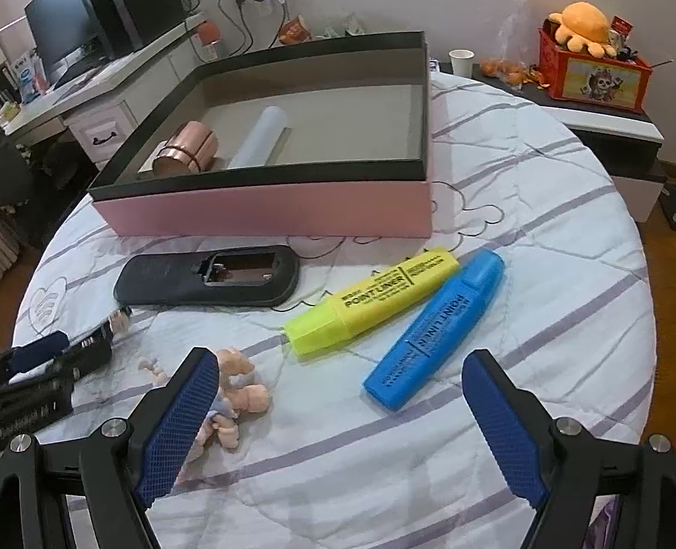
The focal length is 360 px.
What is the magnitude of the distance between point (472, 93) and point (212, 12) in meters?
1.175

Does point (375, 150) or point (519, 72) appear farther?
point (519, 72)

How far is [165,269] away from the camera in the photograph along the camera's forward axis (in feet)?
0.796

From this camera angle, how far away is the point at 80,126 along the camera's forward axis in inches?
33.27

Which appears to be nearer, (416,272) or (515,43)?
(416,272)

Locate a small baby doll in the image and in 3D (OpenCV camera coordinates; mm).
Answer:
[233, 399], at (-52, 63, 170)

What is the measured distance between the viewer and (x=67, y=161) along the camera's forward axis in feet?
3.797

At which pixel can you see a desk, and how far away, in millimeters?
[109, 79], 709 millimeters

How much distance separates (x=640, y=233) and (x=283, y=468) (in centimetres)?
135.7

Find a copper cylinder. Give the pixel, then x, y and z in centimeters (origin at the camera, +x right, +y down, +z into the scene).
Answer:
(185, 146), at (-13.2, -10.9, 28.0)

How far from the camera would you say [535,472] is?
0.063 m

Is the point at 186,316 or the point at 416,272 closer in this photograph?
the point at 416,272

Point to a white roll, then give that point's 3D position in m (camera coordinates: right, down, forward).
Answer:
(260, 138), at (-0.067, -0.117, 0.294)

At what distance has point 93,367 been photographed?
0.635 ft

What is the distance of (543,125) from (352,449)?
0.302 metres

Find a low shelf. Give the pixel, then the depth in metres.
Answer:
(598, 115), 0.746 metres

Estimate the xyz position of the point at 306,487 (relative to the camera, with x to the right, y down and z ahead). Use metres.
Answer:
(-0.015, 0.100, 0.149)

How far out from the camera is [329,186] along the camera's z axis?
0.681 ft

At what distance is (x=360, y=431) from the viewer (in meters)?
0.163

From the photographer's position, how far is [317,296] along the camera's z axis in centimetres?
21.7

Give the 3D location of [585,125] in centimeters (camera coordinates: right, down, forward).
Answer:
(65.2, -38.5, 73.0)

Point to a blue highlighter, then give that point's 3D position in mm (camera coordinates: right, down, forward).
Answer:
[433,336], at (47, 31, 173)

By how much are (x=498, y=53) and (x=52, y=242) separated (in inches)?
47.73
